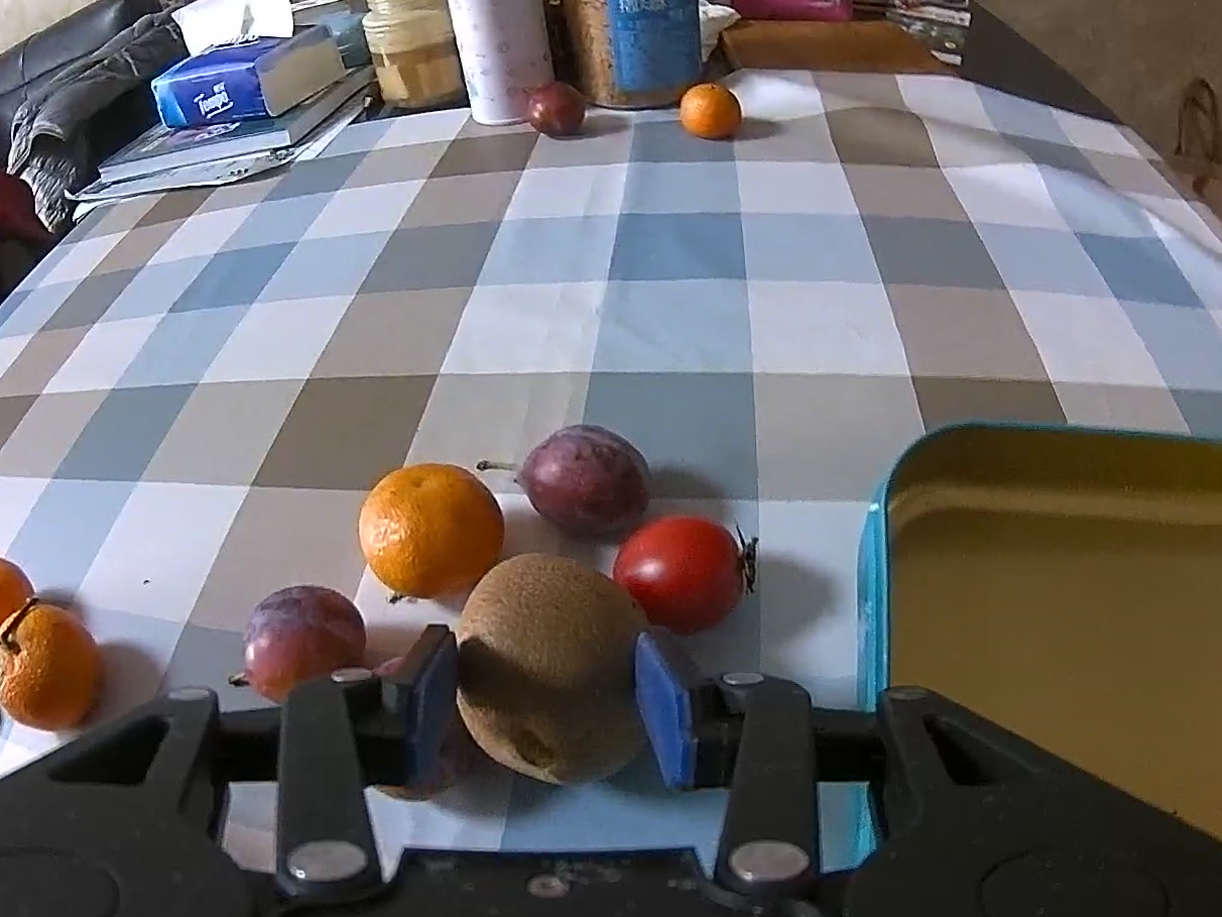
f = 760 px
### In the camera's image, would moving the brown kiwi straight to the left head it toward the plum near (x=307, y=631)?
yes

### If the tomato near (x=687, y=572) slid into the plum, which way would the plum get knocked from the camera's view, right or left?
left

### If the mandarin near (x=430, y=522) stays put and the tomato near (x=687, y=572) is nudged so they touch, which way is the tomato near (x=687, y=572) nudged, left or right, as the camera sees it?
left

